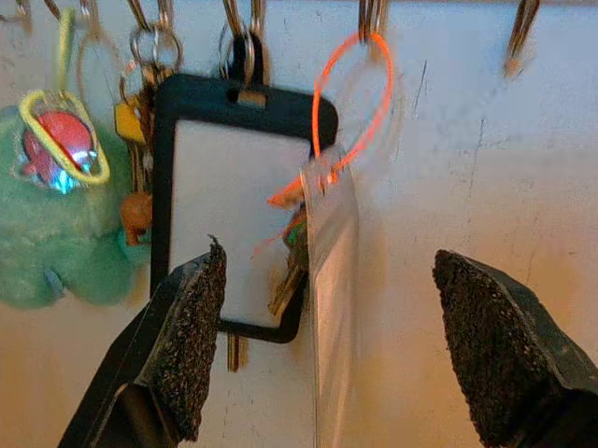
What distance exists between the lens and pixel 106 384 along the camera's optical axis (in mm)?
65

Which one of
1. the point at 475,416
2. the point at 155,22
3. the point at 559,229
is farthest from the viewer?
the point at 155,22

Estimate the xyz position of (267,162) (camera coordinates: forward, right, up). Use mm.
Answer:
(129, -11, 19)

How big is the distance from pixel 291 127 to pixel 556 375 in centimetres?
9.5

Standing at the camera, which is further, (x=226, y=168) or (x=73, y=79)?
(x=73, y=79)

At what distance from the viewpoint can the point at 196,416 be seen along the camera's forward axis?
82 millimetres

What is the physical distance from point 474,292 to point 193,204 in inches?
3.83

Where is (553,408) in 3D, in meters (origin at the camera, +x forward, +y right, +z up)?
(0.064, 0.043, -0.032)

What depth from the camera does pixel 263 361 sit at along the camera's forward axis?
6.95 inches

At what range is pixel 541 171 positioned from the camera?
11.0 centimetres

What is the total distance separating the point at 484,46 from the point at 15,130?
0.506 ft

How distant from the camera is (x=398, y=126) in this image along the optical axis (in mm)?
120

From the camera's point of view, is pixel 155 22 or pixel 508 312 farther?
pixel 155 22

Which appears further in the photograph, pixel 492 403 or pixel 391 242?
pixel 391 242

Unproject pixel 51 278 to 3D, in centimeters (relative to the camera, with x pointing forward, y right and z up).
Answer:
(15.3, -10.1, -2.4)

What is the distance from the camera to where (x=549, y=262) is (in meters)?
0.117

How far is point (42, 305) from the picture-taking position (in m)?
0.162

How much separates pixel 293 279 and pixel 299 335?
3.9 centimetres

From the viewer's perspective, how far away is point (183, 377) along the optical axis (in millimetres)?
75

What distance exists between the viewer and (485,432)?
0.082m

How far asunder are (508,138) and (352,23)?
0.191 feet

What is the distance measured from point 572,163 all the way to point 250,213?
10.0cm

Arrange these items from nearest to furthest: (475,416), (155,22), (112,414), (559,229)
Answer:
(112,414)
(475,416)
(559,229)
(155,22)
